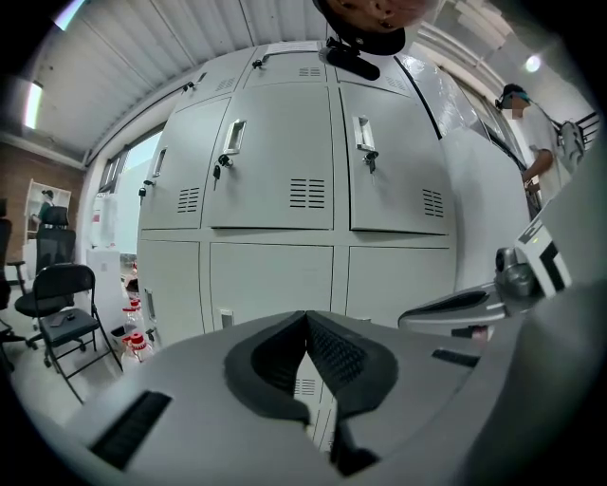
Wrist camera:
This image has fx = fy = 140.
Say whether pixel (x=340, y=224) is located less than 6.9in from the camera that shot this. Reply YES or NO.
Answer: NO
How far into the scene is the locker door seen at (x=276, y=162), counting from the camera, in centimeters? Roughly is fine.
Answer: 27cm
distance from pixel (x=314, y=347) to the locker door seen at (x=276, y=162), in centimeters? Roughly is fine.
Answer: 31cm
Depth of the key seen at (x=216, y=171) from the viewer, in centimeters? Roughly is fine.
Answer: 23cm
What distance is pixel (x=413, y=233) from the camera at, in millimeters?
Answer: 260mm
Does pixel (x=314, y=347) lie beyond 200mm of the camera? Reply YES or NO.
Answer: NO
